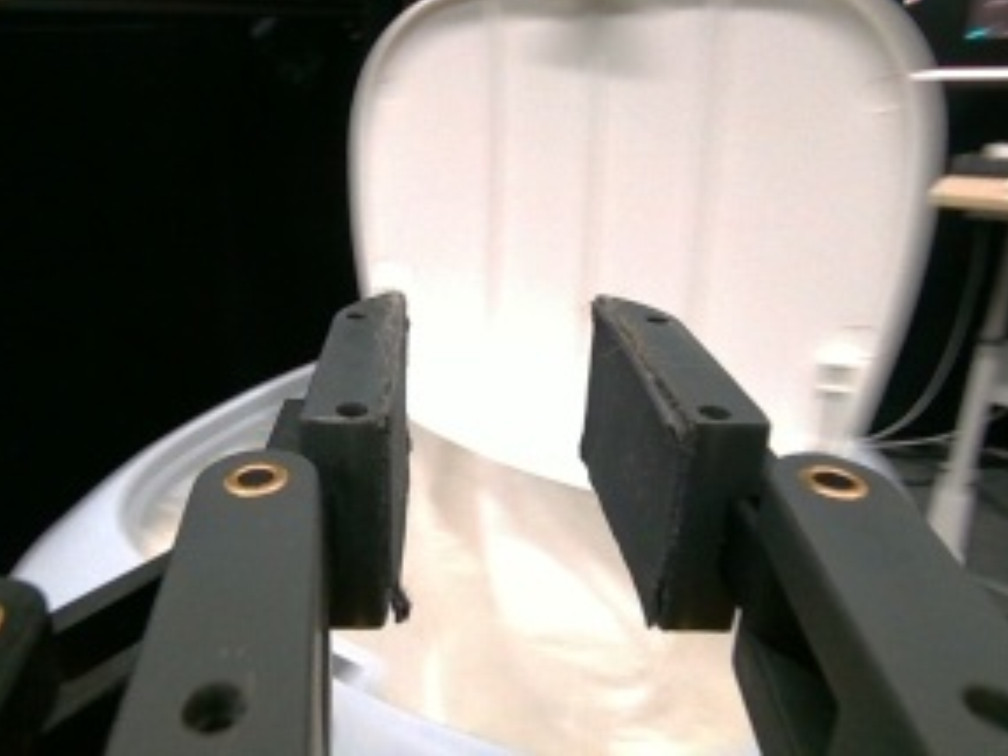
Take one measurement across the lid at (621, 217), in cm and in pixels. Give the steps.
True span ≈ 17.2 cm
Endpoints: (358, 242), (926, 190)
Apparent span = √((926 − 358)² + (242 − 190)²) = 570 px
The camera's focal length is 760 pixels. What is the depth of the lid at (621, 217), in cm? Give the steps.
Depth = focal length × true span / apparent span = 760 × 17.2 / 570 = 22.9 cm
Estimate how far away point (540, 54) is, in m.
0.22
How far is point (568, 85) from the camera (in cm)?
21.8
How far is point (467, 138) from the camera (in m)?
0.24
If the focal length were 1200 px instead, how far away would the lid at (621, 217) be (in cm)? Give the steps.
Depth = focal length × true span / apparent span = 1200 × 17.2 / 570 = 36.2 cm
